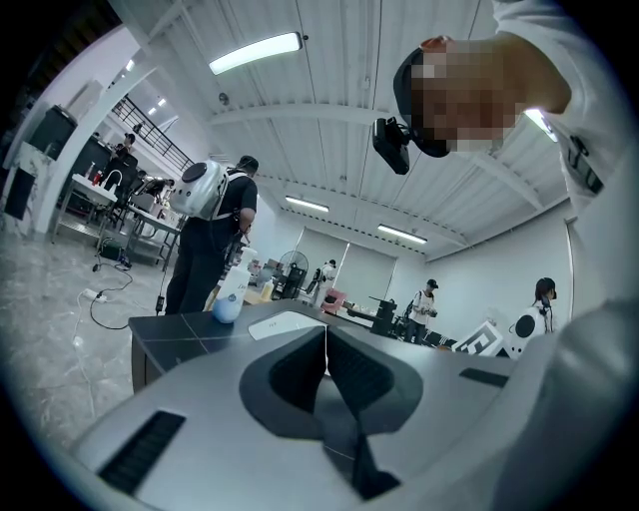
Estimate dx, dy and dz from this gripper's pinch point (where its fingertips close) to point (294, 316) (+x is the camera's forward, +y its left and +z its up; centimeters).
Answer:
(53.1, 13.4, -23.2)

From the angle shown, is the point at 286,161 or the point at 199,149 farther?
the point at 199,149

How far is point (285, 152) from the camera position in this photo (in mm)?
2459

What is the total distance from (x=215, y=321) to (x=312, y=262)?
450.9 cm

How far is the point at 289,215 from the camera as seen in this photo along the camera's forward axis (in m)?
4.991

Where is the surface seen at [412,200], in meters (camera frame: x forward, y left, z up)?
(2.460, -1.681, 0.996)

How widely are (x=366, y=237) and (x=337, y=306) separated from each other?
7.488 feet

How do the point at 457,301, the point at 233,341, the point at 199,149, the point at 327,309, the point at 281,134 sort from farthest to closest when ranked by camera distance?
1. the point at 199,149
2. the point at 327,309
3. the point at 457,301
4. the point at 281,134
5. the point at 233,341

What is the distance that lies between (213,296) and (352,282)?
378.0 cm

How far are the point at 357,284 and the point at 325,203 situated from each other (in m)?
2.584

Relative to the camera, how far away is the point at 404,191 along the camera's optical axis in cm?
235.4

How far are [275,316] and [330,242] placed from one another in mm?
4297

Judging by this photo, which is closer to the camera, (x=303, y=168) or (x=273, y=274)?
(x=303, y=168)

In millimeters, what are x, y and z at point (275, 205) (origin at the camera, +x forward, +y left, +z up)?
(4734, 1557, 1614)

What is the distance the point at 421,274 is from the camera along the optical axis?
4.141m

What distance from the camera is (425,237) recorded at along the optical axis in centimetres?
337.8

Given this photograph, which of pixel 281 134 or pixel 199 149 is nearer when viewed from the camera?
pixel 281 134

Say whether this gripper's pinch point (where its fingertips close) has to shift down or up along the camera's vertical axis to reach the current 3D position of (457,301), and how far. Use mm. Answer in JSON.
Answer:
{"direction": "down", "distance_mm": 987}

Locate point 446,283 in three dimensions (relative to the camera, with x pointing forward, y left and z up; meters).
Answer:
(3.056, -3.073, -0.748)

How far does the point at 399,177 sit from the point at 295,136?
1.810 m

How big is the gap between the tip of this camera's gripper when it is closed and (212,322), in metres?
0.309

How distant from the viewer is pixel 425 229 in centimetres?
279.3

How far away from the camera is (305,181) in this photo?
318.6 centimetres

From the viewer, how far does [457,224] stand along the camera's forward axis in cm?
241.7

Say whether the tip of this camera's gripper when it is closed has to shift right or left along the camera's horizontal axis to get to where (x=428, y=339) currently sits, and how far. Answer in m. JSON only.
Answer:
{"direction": "right", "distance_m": 2.312}

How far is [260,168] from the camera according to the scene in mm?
3160

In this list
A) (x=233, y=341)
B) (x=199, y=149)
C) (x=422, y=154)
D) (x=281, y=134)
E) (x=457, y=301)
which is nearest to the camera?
(x=233, y=341)
